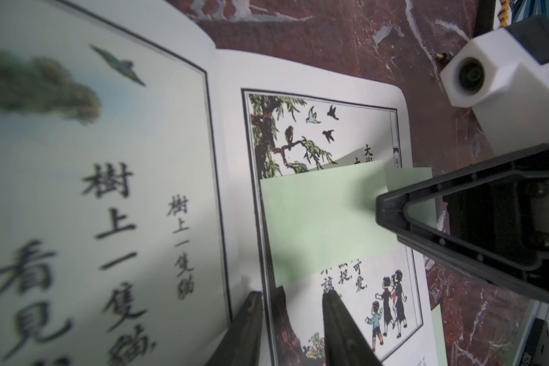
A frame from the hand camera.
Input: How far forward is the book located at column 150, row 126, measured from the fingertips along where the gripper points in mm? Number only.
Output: 19
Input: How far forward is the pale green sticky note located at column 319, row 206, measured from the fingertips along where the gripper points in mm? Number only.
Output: 41
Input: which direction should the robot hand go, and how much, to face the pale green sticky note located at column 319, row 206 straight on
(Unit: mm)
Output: right: 17 and up: 20
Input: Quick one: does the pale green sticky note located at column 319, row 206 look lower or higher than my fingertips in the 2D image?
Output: higher
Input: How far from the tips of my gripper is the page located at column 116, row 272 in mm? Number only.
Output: 70
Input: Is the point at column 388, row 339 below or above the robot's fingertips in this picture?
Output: below
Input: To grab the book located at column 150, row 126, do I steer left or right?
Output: left
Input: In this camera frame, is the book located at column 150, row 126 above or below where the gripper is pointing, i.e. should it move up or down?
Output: up
